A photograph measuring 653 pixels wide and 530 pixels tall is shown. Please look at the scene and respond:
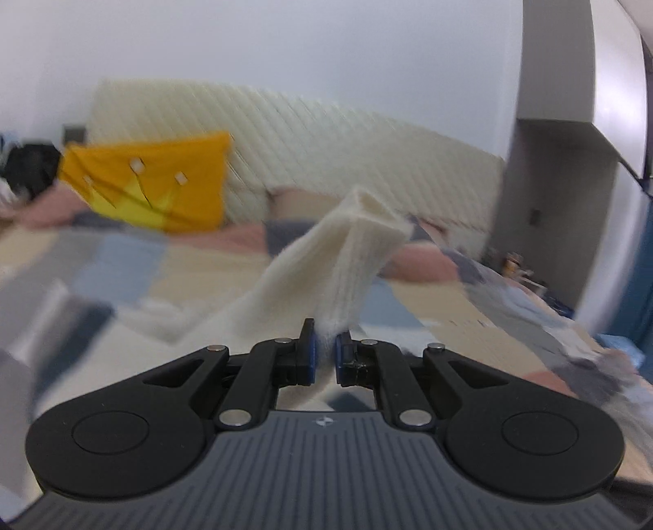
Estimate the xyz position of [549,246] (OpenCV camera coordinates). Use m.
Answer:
(1.218, -0.068, 1.382)

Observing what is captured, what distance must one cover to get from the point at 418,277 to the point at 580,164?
1250 mm

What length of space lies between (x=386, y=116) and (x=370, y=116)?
6.7cm

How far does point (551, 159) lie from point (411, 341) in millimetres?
1475

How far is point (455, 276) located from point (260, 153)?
2.529 feet

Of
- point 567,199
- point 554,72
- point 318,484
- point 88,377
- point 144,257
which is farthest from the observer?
point 567,199

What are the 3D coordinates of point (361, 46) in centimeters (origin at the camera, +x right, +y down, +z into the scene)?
(13.2, -86.4, 103.1)

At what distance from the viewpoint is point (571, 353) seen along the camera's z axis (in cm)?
59.0

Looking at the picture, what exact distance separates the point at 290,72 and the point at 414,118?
21.27 inches

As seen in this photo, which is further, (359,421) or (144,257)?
(144,257)

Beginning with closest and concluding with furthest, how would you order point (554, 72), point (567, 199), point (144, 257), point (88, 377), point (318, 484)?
point (318, 484), point (88, 377), point (144, 257), point (554, 72), point (567, 199)

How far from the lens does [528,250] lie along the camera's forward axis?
1.46m

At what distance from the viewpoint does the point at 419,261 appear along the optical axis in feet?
2.86

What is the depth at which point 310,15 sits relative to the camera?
951 mm

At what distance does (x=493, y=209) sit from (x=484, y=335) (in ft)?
2.88

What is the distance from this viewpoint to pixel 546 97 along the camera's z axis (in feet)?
3.34

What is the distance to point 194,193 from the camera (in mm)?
868

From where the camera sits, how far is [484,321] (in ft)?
2.37

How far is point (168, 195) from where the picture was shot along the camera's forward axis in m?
0.83

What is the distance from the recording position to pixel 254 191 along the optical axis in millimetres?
1046

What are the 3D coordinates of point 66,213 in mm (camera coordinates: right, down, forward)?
(-719, -122, 604)

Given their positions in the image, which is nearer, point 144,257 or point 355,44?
point 144,257

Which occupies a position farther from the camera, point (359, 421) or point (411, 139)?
point (411, 139)
